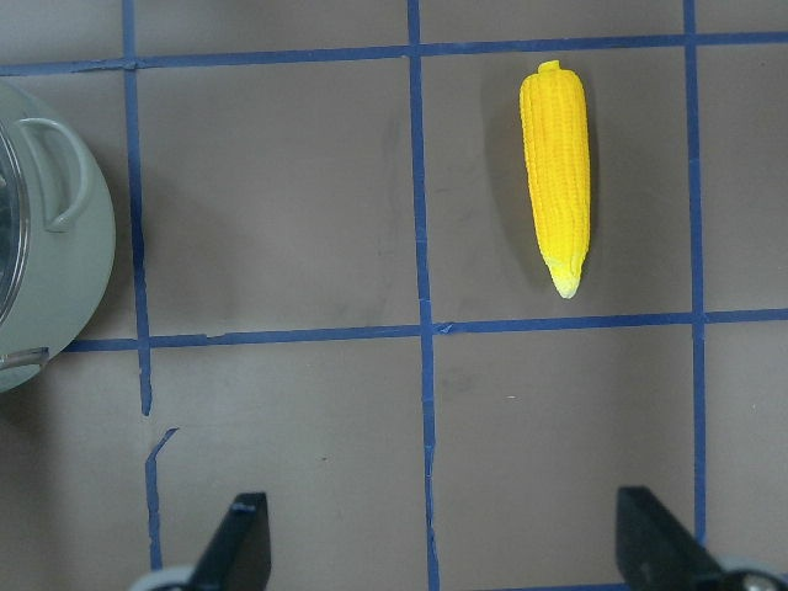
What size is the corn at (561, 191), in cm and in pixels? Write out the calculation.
Physical size ≈ 18.7 cm
Opposite edges: (548, 62), (572, 295)
Size in pixels = sqrt((572 - 548)^2 + (295 - 62)^2) = 234 px
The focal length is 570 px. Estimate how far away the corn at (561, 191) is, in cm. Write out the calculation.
Depth = focal length * physical size / size in pixels = 570 * 18.7 / 234 = 45.6 cm
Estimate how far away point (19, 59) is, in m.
0.478
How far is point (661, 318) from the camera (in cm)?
49.4
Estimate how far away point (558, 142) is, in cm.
44.3
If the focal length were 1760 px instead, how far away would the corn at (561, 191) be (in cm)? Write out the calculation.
Depth = focal length * physical size / size in pixels = 1760 * 18.7 / 234 = 140.6 cm
